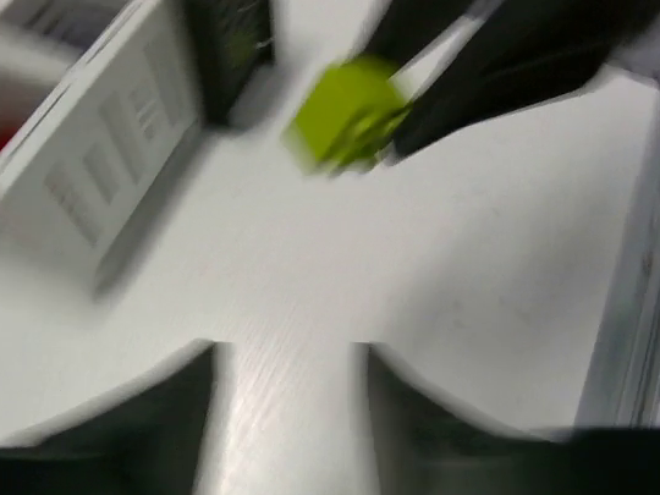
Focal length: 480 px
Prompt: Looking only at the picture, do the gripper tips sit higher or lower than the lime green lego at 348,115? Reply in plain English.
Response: The gripper tips are lower in the picture.

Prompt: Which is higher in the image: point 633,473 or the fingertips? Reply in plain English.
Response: The fingertips are higher in the image.

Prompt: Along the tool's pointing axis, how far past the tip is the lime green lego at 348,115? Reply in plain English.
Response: Along where the gripper points, the separation between its tips and the lime green lego at 348,115 is 6.5 cm.

